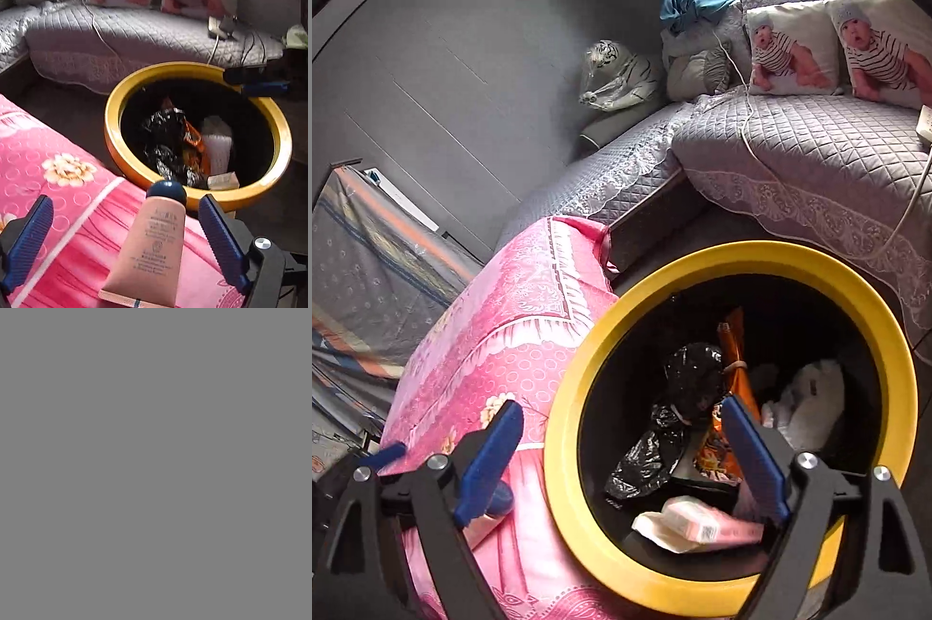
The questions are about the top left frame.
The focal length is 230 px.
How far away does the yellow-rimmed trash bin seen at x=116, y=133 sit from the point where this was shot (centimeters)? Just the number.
27.2
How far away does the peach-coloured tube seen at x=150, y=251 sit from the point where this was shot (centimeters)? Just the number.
12.9
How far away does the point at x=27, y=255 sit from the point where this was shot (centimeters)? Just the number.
7.6
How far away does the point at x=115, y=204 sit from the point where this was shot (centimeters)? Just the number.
18.4
